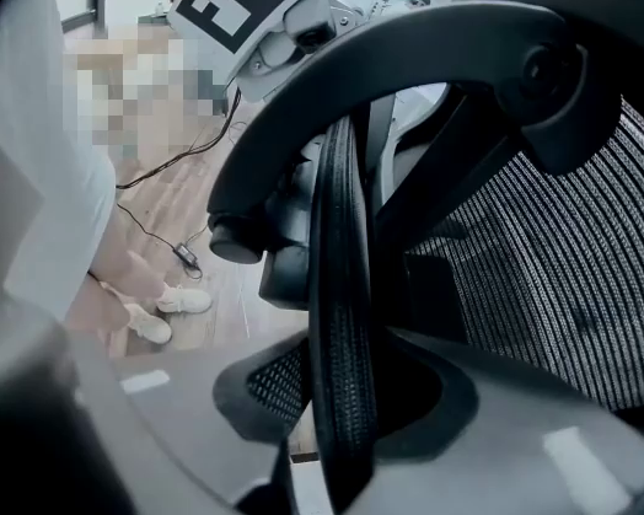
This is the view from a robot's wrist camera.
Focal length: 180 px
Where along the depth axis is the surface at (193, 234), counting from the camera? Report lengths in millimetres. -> roughly 1008 mm
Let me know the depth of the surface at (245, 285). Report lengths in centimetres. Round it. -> roughly 102 cm
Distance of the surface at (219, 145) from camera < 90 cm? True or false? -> false
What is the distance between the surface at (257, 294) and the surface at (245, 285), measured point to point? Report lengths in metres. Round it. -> roughly 0.08 m
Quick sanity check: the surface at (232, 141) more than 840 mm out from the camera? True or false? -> true
